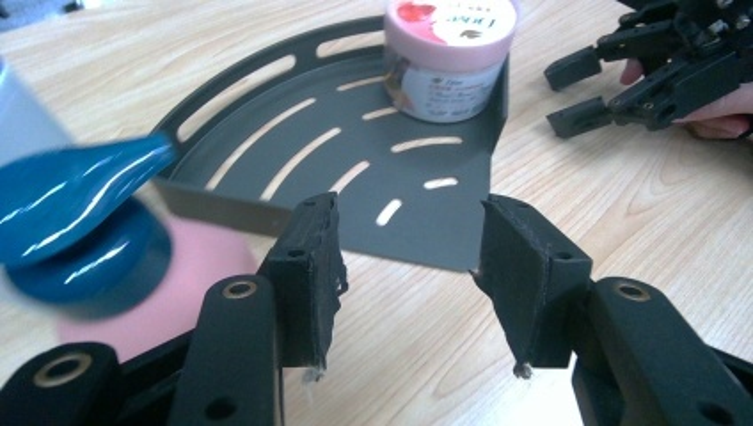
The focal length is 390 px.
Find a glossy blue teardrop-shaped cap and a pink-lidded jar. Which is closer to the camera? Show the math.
Glossy blue teardrop-shaped cap: at (66, 185), depth ~ 10.3 cm
Pink-lidded jar: at (448, 36), depth ~ 25.5 cm
Comparison: 10.3 < 25.5
Closer to the camera: glossy blue teardrop-shaped cap
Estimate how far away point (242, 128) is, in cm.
29.9
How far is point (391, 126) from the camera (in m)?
0.31
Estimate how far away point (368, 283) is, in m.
0.24
